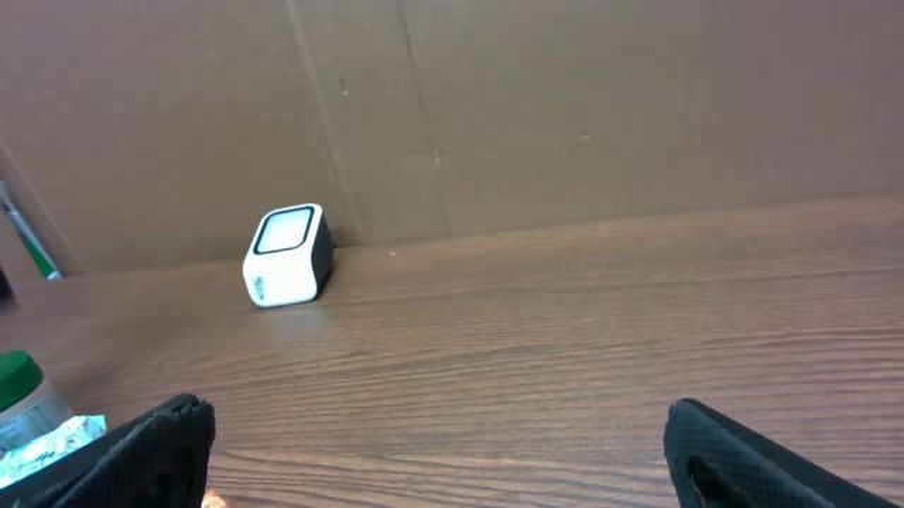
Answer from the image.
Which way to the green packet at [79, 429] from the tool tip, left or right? left
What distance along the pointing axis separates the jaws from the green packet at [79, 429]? 20.5 cm
